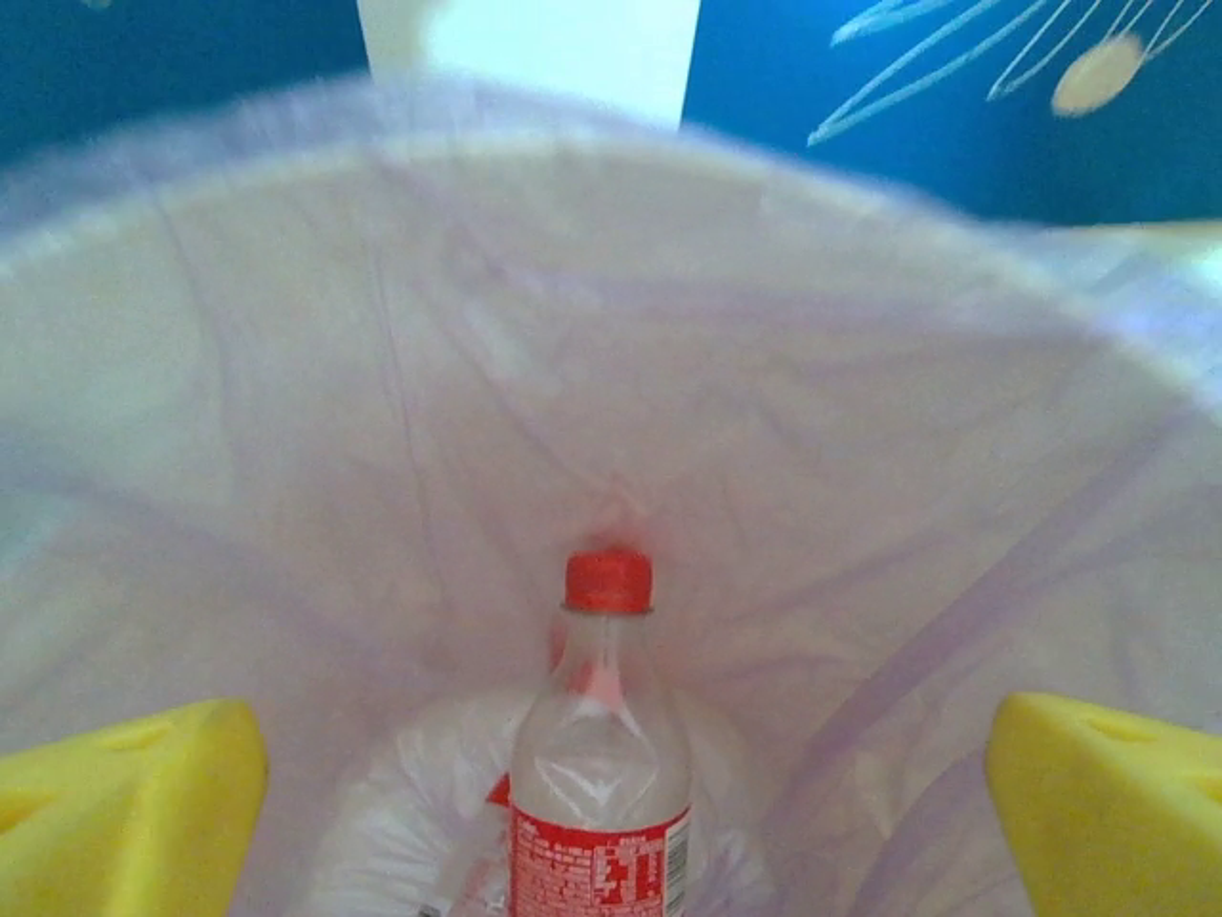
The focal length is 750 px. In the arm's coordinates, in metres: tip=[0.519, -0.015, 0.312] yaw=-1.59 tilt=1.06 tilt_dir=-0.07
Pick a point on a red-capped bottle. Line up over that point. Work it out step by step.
Red-capped bottle: pixel (598, 776)
Where the gripper would land: (579, 878)
Gap right in the image ~ 0.005 m
Gap up in the image ~ 0.028 m
Image right, in the arm's axes = (cos(yaw), sin(yaw)) = (cos(-1.59), sin(-1.59)) = (-0.019, -1.000)
Image up, in the arm's axes = (-sin(yaw), cos(yaw)) = (1.000, -0.019)
Move = gap right * image right + gap up * image up = 0.005 * (-0.019, -1.000) + 0.028 * (1.000, -0.019) = (0.028, -0.006) m
New position = tip + move = (0.519, -0.015) + (0.028, -0.006) = (0.547, -0.021) m
Distance to move = sqrt(0.028**2 + (-0.006)**2) = 0.029 m
Lined up before moving (within 0.02 m)? 0.029 >= 0.02, so no
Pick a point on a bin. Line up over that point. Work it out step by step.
Bin: pixel (289, 383)
Where the gripper would land: (579, 878)
Gap right in the image ~ -0.074 m
Gap up in the image ~ 0.089 m
Image right, in the arm's axes = (cos(yaw), sin(yaw)) = (cos(-1.59), sin(-1.59)) = (-0.019, -1.000)
Image up, in the arm's axes = (-sin(yaw), cos(yaw)) = (1.000, -0.019)
Move = gap right * image right + gap up * image up = -0.074 * (-0.019, -1.000) + 0.089 * (1.000, -0.019) = (0.090, 0.072) m
New position = tip + move = (0.519, -0.015) + (0.090, 0.072) = (0.609, 0.057) m
Distance to move = sqrt(0.090**2 + 0.072**2) = 0.115 m
Lined up before moving (within 0.02 m)? 0.115 >= 0.02, so no
